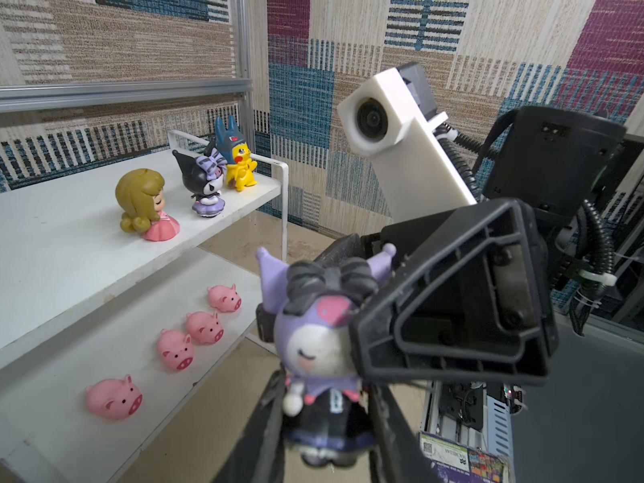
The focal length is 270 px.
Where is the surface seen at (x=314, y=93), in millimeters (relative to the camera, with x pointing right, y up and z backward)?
(-20, 383, -742)

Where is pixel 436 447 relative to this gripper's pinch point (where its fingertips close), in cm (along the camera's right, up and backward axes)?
(17.0, -24.2, -31.4)

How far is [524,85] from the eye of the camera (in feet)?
1.716

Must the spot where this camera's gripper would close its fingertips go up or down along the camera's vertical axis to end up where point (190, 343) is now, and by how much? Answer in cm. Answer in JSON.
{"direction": "down", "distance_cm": 6.6}

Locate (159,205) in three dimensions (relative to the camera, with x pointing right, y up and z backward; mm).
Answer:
(-132, 28, -227)

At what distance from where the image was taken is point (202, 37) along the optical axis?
0.676 metres

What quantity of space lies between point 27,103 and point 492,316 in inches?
25.26

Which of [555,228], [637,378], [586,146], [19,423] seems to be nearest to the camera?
[586,146]

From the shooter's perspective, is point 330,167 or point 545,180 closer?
point 545,180

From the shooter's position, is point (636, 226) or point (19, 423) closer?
point (19, 423)

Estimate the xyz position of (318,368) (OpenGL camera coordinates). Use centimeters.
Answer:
(-0.1, -3.4, -7.8)

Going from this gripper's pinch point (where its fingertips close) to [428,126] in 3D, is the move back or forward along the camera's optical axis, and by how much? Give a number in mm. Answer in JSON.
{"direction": "forward", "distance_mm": 34}

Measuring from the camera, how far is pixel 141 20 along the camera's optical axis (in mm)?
553

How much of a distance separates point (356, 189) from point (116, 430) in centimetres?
69.7

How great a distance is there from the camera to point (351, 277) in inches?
3.44

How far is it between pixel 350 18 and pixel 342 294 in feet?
2.410

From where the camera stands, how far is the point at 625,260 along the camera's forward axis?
0.601 m

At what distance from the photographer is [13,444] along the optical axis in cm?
16.9

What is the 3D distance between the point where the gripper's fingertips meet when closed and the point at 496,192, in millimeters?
160

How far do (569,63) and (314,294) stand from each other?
693 mm

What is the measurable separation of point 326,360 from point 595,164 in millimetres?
181

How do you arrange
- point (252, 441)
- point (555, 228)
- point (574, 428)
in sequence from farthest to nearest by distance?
point (574, 428), point (555, 228), point (252, 441)

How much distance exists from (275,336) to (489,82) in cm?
68.0

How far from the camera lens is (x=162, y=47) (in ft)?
1.987

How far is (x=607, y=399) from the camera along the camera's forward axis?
50.6 cm

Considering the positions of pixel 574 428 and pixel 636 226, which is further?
pixel 636 226

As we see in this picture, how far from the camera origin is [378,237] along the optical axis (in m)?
0.185
